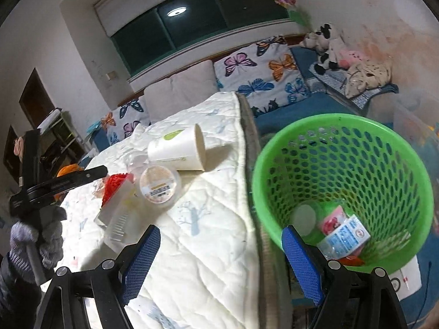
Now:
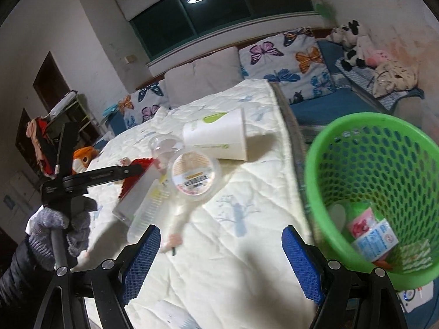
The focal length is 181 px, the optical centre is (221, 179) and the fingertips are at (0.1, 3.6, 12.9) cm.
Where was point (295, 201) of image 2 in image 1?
[242, 203]
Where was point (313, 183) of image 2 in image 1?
[258, 186]
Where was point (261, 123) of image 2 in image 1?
[222, 135]
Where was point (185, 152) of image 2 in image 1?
[150, 166]
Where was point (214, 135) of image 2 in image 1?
[173, 150]
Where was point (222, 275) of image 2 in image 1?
[180, 269]
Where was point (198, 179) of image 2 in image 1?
[162, 189]
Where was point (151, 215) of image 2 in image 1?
[124, 222]
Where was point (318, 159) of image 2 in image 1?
[268, 163]
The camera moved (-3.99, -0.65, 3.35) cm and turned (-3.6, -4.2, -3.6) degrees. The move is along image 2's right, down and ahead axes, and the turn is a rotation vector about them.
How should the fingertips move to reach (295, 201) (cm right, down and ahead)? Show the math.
Same point in image 1: (242, 203)
Lens distortion: too large to triangulate
Depth by eye: about 18.3 cm
Right of the camera: about 8.0 cm
Down from the camera: about 2.4 cm
Offset = (right, down, depth) - fingertips = (8.0, 2.4, 18.3) - (0.1, 3.6, 12.9) = (7.9, -1.2, 5.4) cm
If I closed now, would that point be between the fingertips? no
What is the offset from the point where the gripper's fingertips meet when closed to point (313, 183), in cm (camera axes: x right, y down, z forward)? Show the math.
Same point in image 1: (258, 186)
Lens distortion: too large to triangulate
Depth by eye: about 18.1 cm
Right of the camera: about 10.2 cm
Down from the camera: about 0.5 cm
Offset = (right, down, depth) - fingertips = (10.2, 0.5, 18.1) - (0.1, 3.6, 12.9) = (10.1, -3.1, 5.2) cm
If I closed now, would that point be between the fingertips? no
